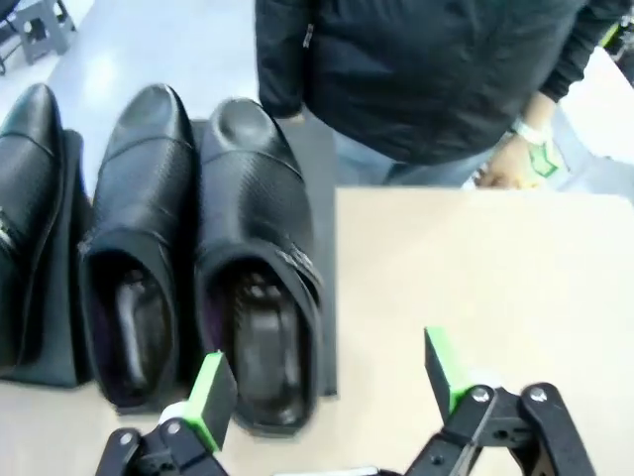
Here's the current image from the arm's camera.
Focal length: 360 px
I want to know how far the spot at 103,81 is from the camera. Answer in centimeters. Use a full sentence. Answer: The z-distance from the camera to the spot at 103,81 is 132.1 centimeters.
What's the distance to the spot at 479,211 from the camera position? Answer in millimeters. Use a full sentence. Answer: The depth of the spot at 479,211 is 464 millimeters.
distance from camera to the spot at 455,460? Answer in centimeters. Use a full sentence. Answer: The spot at 455,460 sits 7.5 centimeters from the camera.
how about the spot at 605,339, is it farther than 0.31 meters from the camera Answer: Yep.
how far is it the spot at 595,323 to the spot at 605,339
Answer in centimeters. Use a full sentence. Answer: The segment joining the spot at 595,323 and the spot at 605,339 has a length of 3.7 centimeters.
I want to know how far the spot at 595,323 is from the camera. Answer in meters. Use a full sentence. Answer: The range from the camera to the spot at 595,323 is 0.435 meters.
